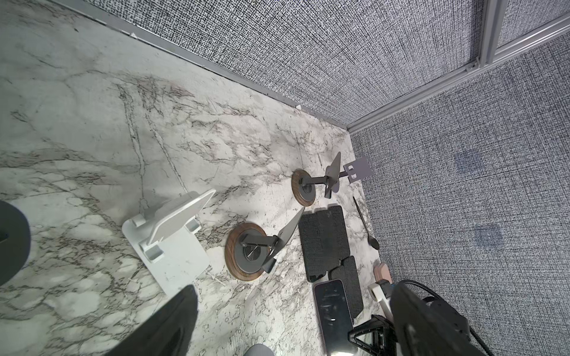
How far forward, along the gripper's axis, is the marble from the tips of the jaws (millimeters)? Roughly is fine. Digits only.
214
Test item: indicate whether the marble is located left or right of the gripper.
left
